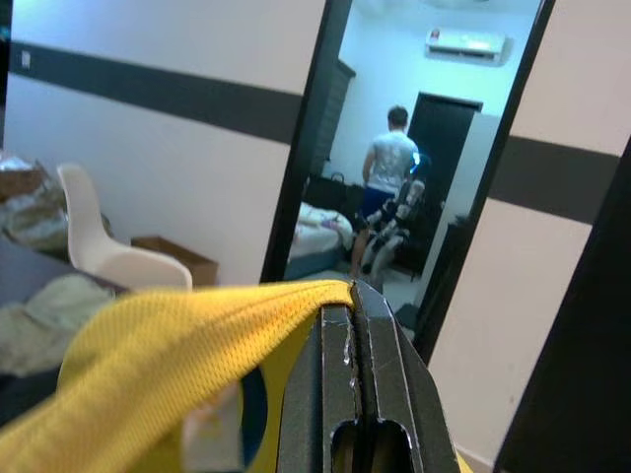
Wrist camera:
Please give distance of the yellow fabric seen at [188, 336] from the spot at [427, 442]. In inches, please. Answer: 2.3
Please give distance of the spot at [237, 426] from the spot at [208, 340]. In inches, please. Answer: 1.6
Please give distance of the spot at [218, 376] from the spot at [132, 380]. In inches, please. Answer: 0.9
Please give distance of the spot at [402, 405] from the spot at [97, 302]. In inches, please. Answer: 22.4
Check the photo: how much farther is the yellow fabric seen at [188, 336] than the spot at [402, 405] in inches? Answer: 1.1
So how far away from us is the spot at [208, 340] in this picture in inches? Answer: 3.7
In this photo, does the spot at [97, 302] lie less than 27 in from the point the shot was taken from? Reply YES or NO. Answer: YES
